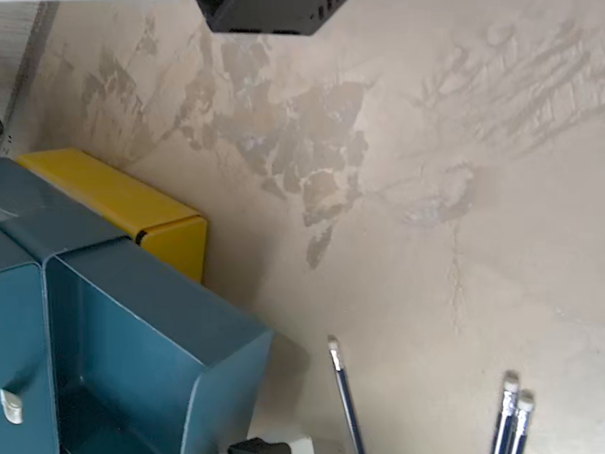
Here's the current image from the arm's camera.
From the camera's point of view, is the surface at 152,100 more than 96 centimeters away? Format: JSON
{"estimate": false}

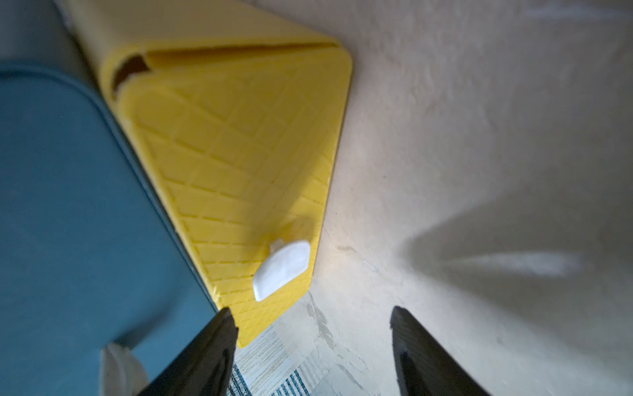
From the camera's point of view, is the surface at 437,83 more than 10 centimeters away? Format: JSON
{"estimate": false}

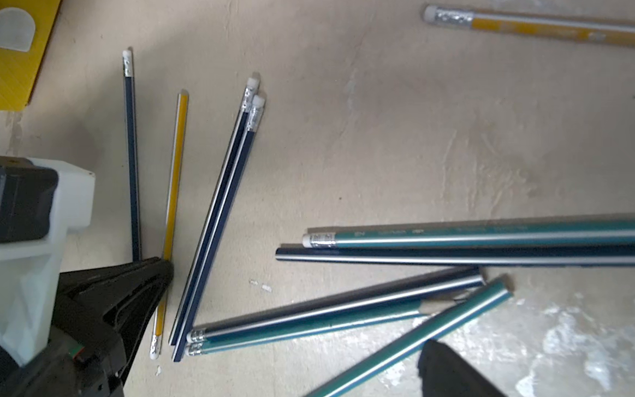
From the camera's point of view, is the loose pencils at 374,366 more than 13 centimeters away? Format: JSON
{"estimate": true}

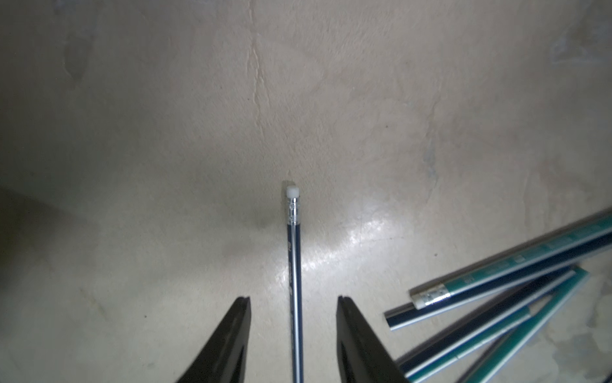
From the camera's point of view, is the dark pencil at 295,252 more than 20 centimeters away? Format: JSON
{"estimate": false}

